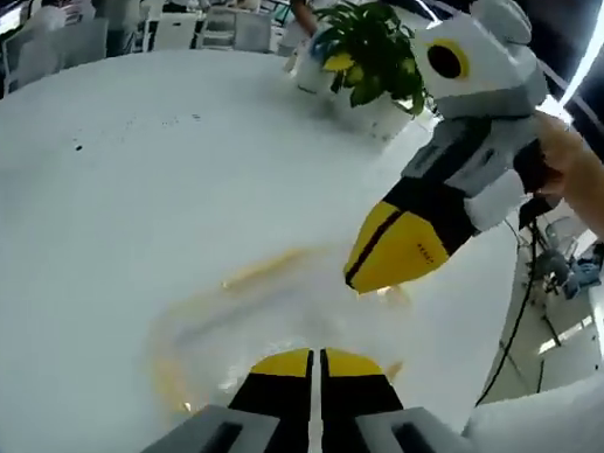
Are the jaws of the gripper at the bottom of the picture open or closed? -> The gripper's jaws are closed or very nearly closed.
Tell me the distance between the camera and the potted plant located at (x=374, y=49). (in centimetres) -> 39.1 centimeters
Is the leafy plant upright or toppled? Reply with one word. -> Upright
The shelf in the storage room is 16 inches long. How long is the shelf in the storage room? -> The shelf in the storage room is 16 inches long.
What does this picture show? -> A gripper with yellow and black fingertips is over a white table that has a blurry, clear item with yellowish edges on it, with another yellow, black and white device on the right and a leafy plant in the background.
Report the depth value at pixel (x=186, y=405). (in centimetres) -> 13.7 centimeters
